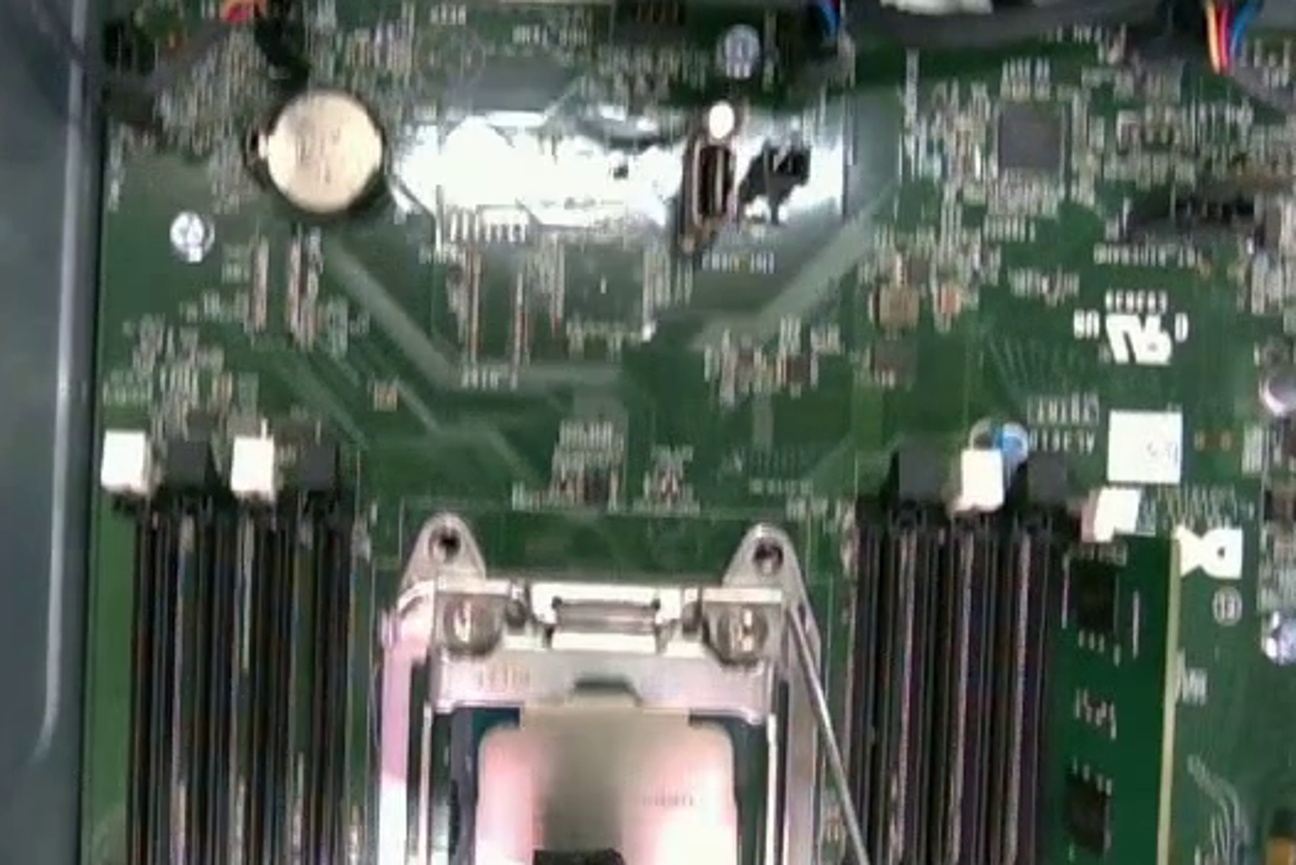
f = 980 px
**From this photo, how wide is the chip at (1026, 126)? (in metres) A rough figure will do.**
0.01

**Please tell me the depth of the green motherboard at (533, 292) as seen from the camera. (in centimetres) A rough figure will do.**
17

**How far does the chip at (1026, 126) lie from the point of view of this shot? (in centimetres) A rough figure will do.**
17

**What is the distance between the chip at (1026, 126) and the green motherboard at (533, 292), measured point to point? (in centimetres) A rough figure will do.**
9

